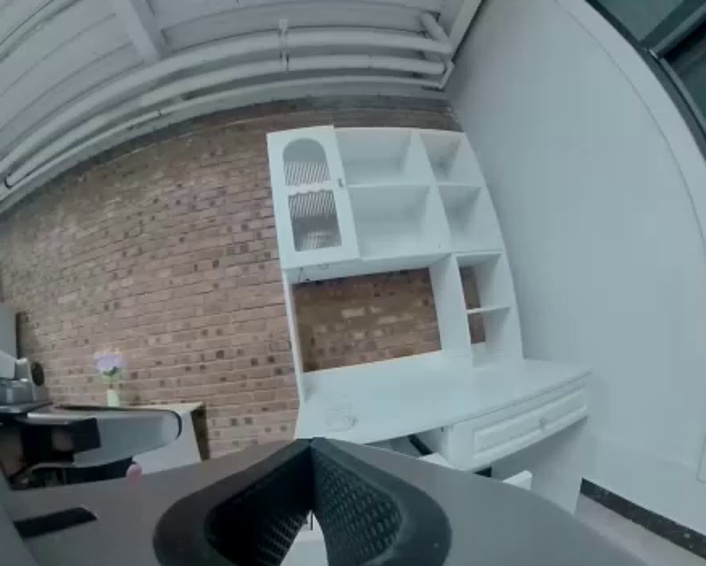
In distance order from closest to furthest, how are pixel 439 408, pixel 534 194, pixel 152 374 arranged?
1. pixel 439 408
2. pixel 152 374
3. pixel 534 194

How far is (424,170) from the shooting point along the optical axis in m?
1.13

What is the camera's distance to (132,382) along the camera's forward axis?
3.052ft

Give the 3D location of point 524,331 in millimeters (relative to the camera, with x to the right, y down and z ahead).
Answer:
(988, 248, 1254)

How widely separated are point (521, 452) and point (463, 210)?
114.8 centimetres

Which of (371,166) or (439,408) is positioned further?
(371,166)

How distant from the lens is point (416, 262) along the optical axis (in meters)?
1.13

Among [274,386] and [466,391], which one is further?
[274,386]

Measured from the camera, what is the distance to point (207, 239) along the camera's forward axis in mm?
1163

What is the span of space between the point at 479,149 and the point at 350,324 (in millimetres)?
1414

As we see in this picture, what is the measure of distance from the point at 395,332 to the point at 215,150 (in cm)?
149.7

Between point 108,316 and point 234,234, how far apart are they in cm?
88.9

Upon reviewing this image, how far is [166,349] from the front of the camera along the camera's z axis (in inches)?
39.79

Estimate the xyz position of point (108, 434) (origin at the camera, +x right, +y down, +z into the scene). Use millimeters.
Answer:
(-141, 85, 83)

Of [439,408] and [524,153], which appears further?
[524,153]

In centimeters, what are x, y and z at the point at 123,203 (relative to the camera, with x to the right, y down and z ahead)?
(-138.6, -54.4, 111.0)

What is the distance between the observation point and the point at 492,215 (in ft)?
3.72

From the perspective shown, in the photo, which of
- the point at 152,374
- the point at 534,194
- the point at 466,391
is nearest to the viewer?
the point at 466,391

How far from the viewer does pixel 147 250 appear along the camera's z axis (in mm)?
1089

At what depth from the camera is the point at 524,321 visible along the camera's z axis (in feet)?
4.12

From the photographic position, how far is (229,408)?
1.01m

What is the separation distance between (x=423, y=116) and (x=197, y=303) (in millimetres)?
1897

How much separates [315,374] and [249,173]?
116.1cm
